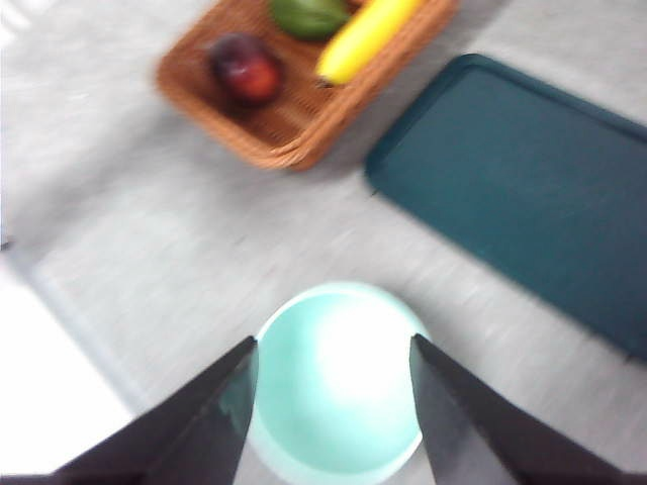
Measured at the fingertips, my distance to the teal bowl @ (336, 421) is twenty-one centimetres.
